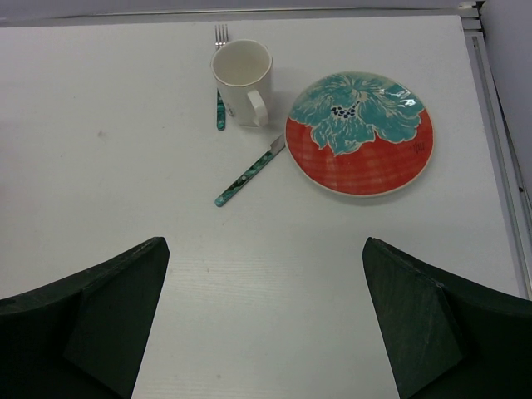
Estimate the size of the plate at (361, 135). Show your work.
True size ≈ 20.8 cm
Opposite edges: (286, 134), (432, 134)
Size in pixels = 432 − 286 = 146 px
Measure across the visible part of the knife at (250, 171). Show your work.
True size ≈ 14.7 cm
Opposite edges: (217, 205), (284, 138)
Size in pixels = √((284 − 217)² + (205 − 138)²) = 95 px
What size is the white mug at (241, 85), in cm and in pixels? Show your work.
True size ≈ 11.8 cm
Opposite edges: (241, 40), (241, 124)
Size in pixels = 124 − 40 = 84 px
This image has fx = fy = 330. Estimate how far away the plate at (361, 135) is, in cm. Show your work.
Depth = focal length × true size ÷ size in pixels = 330 × 20.8 ÷ 146 = 47.0 cm
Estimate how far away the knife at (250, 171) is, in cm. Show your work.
Depth = focal length × true size ÷ size in pixels = 330 × 14.7 ÷ 95 = 51.1 cm
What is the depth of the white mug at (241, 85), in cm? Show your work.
Depth = focal length × true size ÷ size in pixels = 330 × 11.8 ÷ 84 = 46.4 cm
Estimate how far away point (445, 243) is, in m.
0.43
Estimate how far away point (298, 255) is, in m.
0.44
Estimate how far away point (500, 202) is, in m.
0.46
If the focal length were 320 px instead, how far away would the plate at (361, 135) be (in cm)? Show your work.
Depth = focal length × true size ÷ size in pixels = 320 × 20.8 ÷ 146 = 45.6 cm
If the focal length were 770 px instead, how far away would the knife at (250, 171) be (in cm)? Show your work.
Depth = focal length × true size ÷ size in pixels = 770 × 14.7 ÷ 95 = 119.1 cm
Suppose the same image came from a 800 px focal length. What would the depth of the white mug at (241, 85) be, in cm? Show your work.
Depth = focal length × true size ÷ size in pixels = 800 × 11.8 ÷ 84 = 112.4 cm
